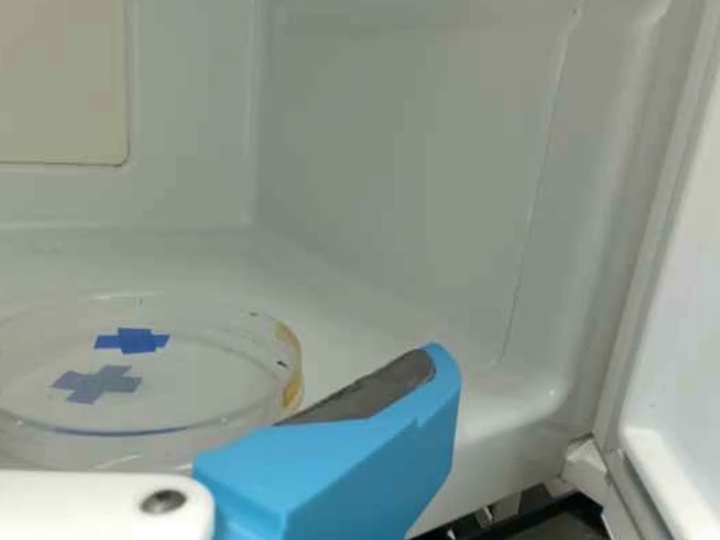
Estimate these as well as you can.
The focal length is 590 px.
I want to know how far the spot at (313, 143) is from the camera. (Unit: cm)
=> Looks like 36.0 cm.
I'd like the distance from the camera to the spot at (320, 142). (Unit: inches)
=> It's about 13.9 in away.
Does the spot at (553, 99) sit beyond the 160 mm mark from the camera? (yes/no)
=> Yes.
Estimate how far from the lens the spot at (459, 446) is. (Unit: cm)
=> It's 19.0 cm away.
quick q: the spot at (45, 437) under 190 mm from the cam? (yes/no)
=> Yes.
